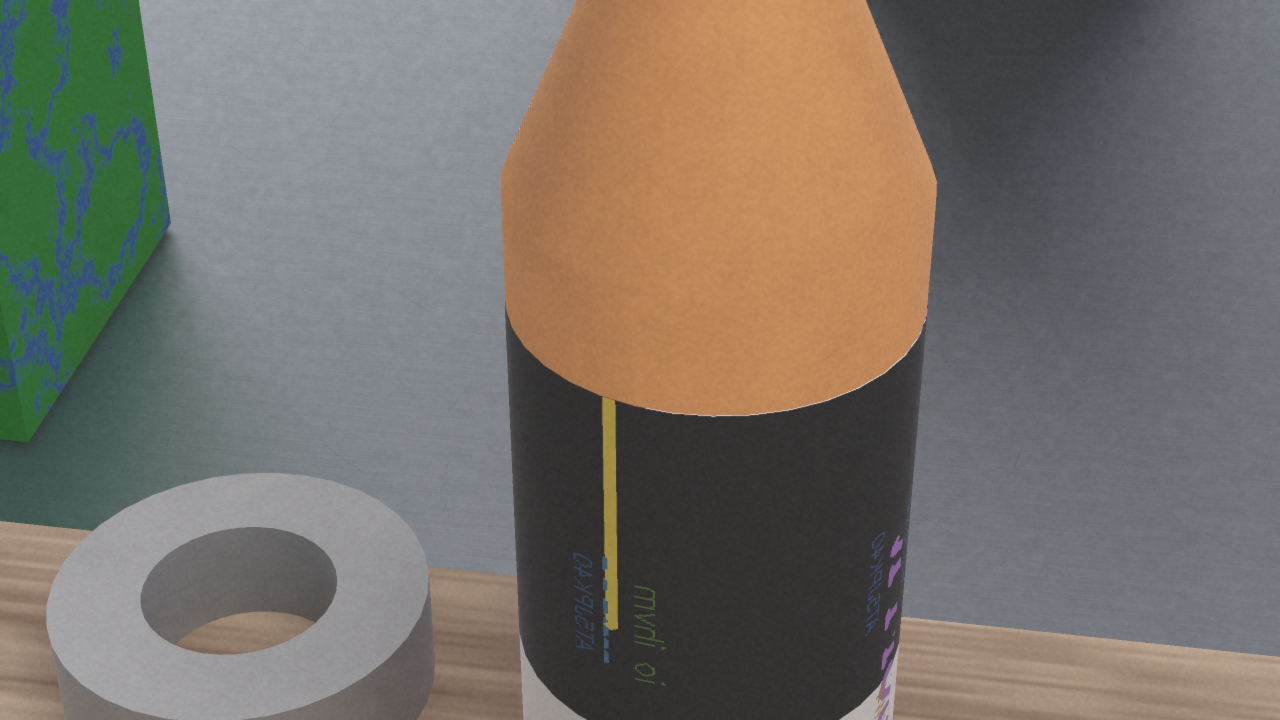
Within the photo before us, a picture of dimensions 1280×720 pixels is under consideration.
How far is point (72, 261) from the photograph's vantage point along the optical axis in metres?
1.865

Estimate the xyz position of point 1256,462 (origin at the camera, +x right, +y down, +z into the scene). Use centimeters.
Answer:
(49.8, 8.3, 178.7)

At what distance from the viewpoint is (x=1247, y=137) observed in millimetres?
2229

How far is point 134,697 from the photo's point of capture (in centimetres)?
34.2

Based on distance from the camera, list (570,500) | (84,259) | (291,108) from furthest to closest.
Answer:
(291,108) → (84,259) → (570,500)

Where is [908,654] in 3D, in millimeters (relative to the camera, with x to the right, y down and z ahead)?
(46, 50, 377)

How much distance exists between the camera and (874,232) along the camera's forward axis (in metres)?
0.258

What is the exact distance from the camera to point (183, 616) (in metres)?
0.379

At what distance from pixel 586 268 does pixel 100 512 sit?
5.067 feet

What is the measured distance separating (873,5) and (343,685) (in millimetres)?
2204

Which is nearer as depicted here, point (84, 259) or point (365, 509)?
point (365, 509)

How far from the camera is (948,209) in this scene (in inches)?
83.26

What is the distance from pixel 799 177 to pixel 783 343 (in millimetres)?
20

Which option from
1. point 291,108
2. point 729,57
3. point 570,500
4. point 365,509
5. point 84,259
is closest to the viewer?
point 729,57

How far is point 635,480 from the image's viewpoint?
0.271 metres

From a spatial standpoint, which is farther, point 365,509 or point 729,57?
point 365,509

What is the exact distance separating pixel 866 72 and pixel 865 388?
0.039 m

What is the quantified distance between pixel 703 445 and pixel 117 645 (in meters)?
0.130

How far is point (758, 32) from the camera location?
0.812ft

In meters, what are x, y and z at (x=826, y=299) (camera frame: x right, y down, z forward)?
(0.022, -0.007, 0.257)

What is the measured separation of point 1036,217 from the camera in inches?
82.76

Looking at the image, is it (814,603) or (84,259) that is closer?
(814,603)

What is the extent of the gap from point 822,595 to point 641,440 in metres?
0.035
